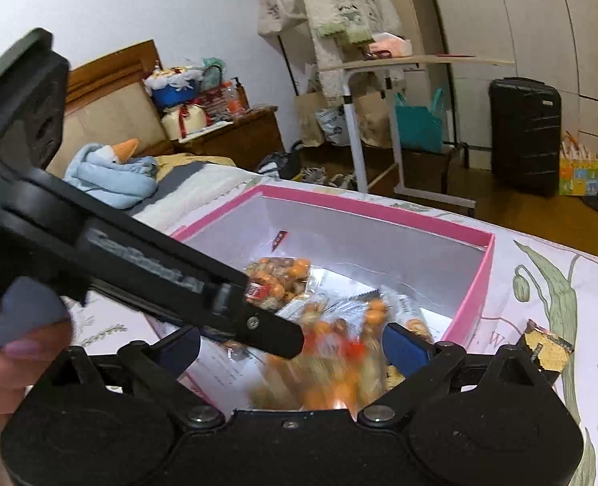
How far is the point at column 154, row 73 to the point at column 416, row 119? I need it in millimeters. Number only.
1183
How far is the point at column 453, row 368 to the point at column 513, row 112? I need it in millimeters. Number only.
1378
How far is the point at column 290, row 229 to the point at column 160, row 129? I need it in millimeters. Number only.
1060
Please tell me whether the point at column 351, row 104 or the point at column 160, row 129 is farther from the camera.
point at column 160, row 129
